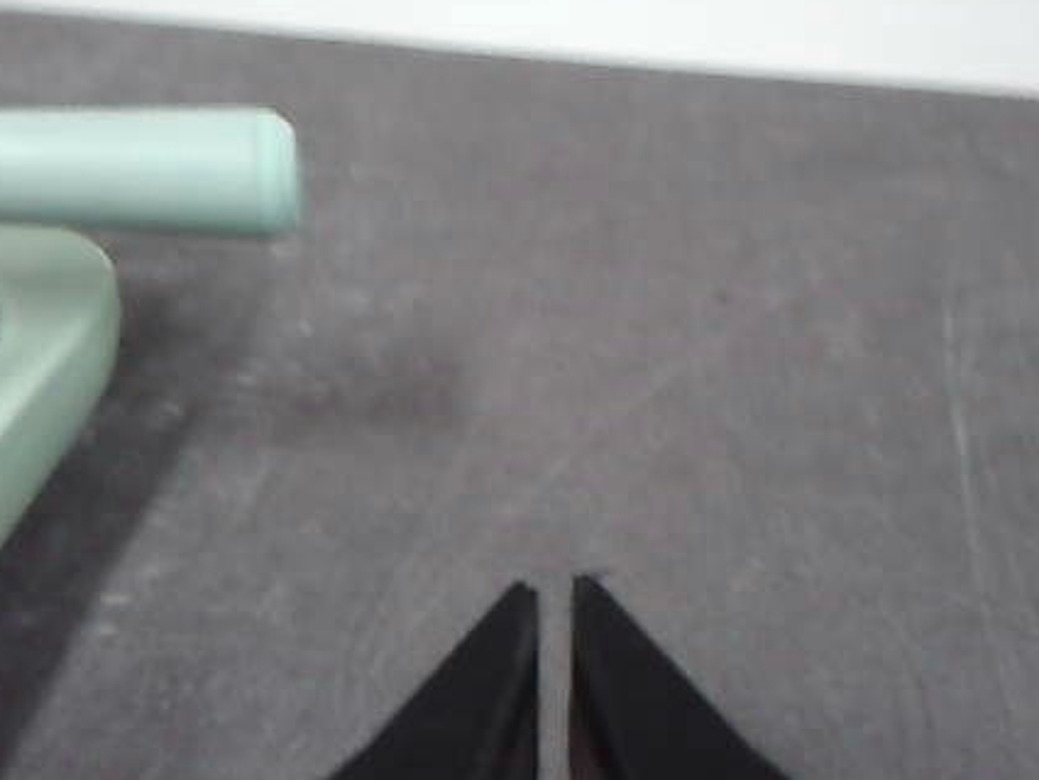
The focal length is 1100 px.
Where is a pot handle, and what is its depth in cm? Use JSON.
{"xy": [213, 172], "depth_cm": 26.0}
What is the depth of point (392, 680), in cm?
28.4
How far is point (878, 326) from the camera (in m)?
0.453
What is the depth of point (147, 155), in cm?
25.9
